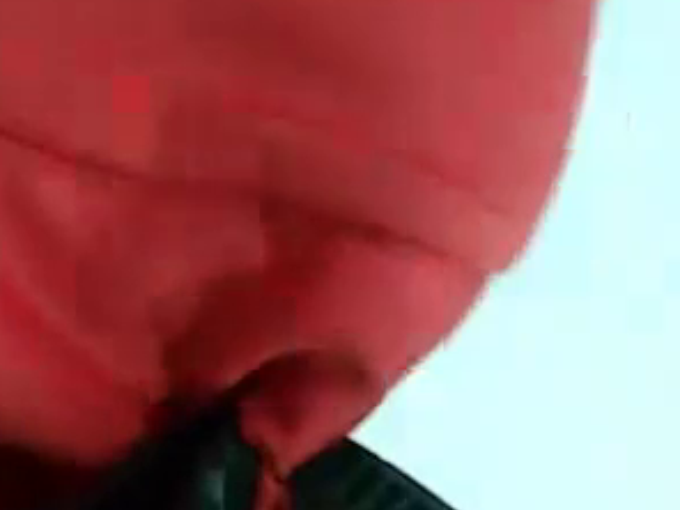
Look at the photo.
Along the camera's viewing axis, the spot at (612, 428) is 128 mm out.
The z-distance from the camera to the spot at (609, 488) is 131 mm.
Measured from the camera, the spot at (412, 442) is 129 mm away.
The distance from the camera to the spot at (596, 28) is 116 mm.
From the spot at (412, 442) to the spot at (632, 244) it is 36 mm.
The spot at (603, 3) sits 116 mm from the camera.
Relative to the camera, the spot at (632, 244) sits at a depth of 122 mm.
